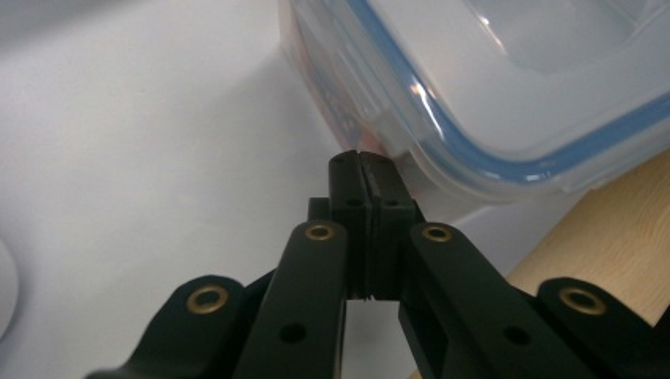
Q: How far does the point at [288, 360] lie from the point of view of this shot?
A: About 4.8 cm from the camera.
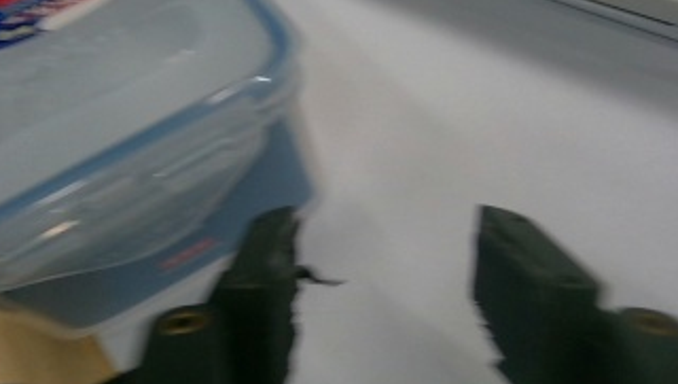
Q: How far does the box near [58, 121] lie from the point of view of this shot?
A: About 12.4 cm from the camera.
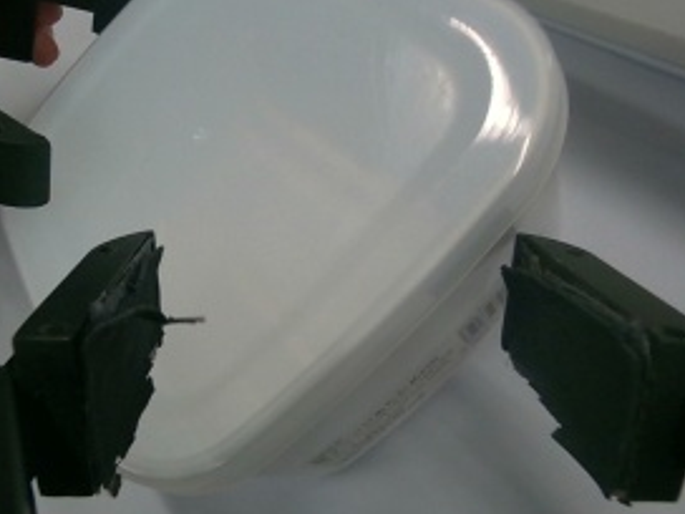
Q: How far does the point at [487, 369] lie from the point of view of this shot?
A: About 15.0 cm from the camera.
